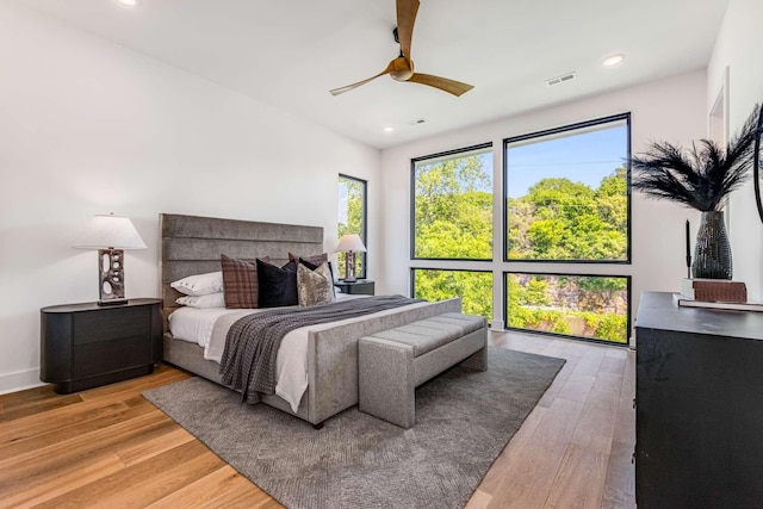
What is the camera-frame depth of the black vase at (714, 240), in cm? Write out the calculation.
Opposite edges: (712, 210), (711, 279)
Actual span across the line of sight ~ 32.9 cm
Span in pixels = sqrt((712 - 711)**2 + (279 - 210)**2) = 69 px
Focal length ~ 350 px
Distance = focal length * actual span / span in pixels = 350 * 32.9 / 69 = 166.9 cm
